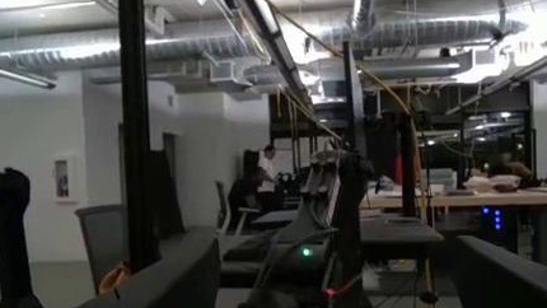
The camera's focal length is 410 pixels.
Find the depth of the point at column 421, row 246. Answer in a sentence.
From the viewpoint of this photo, the point at column 421, row 246 is 1.06 meters away.
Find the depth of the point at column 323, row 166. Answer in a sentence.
From the viewpoint of this photo, the point at column 323, row 166 is 0.56 meters away.
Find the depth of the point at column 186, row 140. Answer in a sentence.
From the viewpoint of this photo, the point at column 186, row 140 is 6.04 meters away.
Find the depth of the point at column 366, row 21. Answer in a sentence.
From the viewpoint of this photo, the point at column 366, row 21 is 4.37 meters away.
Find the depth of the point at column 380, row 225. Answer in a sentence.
From the viewpoint of this photo, the point at column 380, row 225 is 1.28 meters away.
